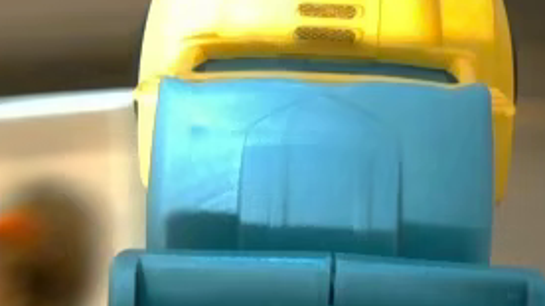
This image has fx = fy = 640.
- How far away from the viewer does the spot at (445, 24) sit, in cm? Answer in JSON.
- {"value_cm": 8.1}
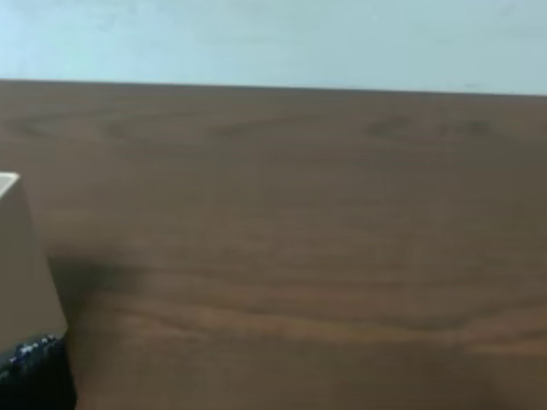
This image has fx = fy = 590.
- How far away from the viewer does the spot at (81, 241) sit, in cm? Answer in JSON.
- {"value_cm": 41.8}
